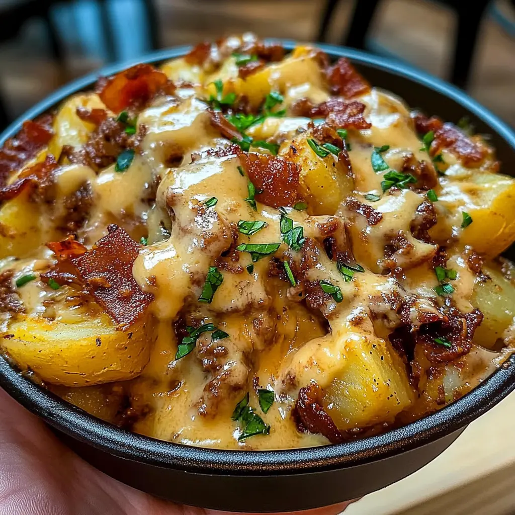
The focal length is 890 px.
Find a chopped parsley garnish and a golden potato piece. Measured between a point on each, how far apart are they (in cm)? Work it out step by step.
Chopped parsley garnish: at (194, 337), depth ≈ 28.4 cm
Golden potato piece: at (368, 386), depth ≈ 27.0 cm
Offset in the image plane ≈ 5.6 cm
Depth offset = 28.4 - 27.0 = 1.4 cm
Straight-line distance = √(offset in the image plane² + depth offset²) = √(5.6² + 1.4²) = 5.8 cm
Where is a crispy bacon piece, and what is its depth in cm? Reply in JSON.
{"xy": [103, 273], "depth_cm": 28.6}
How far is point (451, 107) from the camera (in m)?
0.40
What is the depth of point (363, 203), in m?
0.30
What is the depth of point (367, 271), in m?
0.29
